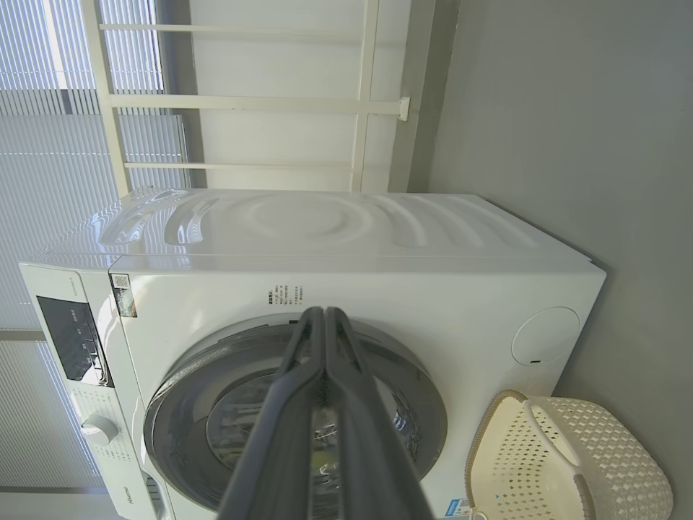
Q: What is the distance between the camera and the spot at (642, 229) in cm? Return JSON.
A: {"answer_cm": 46.7}
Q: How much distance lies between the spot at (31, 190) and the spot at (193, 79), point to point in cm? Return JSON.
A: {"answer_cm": 67.0}
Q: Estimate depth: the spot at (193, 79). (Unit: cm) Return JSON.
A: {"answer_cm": 97.9}
